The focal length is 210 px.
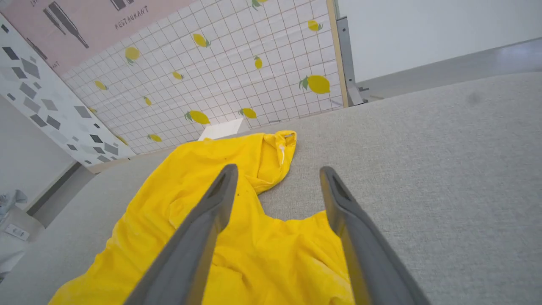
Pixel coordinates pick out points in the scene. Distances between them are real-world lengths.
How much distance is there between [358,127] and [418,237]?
18.3cm

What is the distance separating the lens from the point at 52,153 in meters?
1.550

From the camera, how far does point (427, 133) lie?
26.7 cm

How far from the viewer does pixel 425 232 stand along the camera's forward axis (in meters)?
0.182

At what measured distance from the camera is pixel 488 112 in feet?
0.863

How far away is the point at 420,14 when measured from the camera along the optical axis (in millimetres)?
766

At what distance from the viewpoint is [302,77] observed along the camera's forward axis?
0.819 metres

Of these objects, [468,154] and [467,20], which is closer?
[468,154]

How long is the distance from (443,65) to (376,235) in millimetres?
1139

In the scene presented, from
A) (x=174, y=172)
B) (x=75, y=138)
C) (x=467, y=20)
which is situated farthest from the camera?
(x=75, y=138)

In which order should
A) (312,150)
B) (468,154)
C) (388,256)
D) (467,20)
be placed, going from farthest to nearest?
(467,20) > (312,150) > (468,154) > (388,256)

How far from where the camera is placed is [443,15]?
2.482ft

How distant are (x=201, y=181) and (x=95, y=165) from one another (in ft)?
5.158

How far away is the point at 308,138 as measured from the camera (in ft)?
1.133

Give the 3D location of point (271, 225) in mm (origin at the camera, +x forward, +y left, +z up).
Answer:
(229, 0, -82)

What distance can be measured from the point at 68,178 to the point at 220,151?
2.045 m

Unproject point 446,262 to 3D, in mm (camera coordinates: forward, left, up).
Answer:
(162, -139, -88)

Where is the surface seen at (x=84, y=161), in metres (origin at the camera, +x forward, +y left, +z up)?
(1.423, 1.300, -0.073)

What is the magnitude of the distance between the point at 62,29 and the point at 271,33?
85.2 cm

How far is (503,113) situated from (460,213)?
17.8 cm

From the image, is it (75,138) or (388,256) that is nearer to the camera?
(388,256)

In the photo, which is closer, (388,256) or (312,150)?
(388,256)

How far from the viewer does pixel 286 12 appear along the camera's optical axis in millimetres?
683
